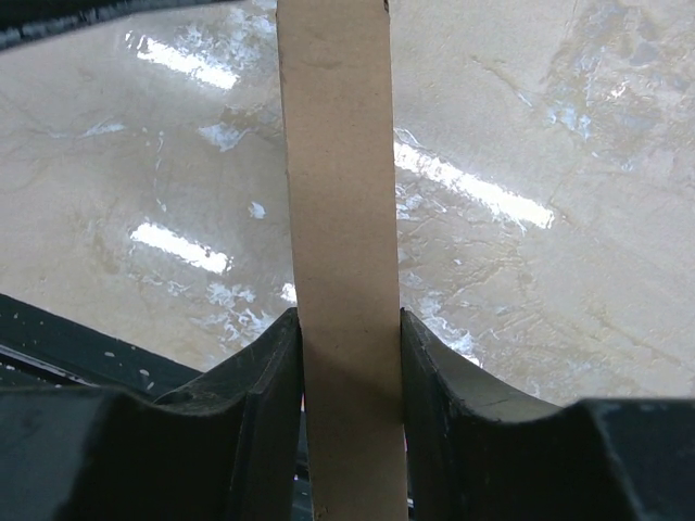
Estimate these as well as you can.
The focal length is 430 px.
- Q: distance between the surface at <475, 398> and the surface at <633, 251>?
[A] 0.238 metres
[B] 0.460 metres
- A
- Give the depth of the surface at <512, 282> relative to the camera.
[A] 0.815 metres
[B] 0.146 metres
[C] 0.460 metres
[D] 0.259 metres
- D
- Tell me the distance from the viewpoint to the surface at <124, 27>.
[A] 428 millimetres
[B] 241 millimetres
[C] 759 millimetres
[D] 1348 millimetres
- B
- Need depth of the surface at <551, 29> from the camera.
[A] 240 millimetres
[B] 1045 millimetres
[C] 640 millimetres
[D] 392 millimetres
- A
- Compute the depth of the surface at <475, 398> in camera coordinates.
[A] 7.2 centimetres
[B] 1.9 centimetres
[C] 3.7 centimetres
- A
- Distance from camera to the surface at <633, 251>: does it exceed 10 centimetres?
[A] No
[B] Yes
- B
